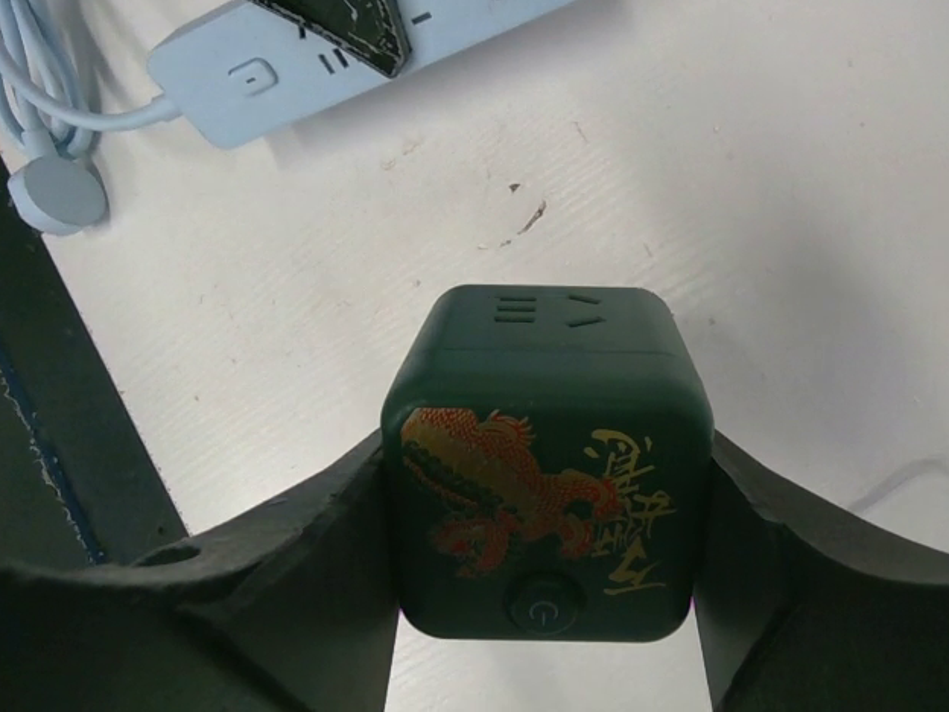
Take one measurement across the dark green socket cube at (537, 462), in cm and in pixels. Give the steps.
Actual size ≈ 5.3 cm
Edge pixels: (384, 460), (711, 466)
Apparent size = √((711 - 384)² + (466 - 460)²) = 327 px
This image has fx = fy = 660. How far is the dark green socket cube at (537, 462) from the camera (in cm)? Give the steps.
Distance = focal length × actual size / apparent size = 660 × 5.3 / 327 = 10.7 cm
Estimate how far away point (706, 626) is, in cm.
11.8
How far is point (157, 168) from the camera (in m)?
0.326
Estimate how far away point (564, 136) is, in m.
0.274
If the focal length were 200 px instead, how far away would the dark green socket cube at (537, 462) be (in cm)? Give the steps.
Distance = focal length × actual size / apparent size = 200 × 5.3 / 327 = 3.2 cm
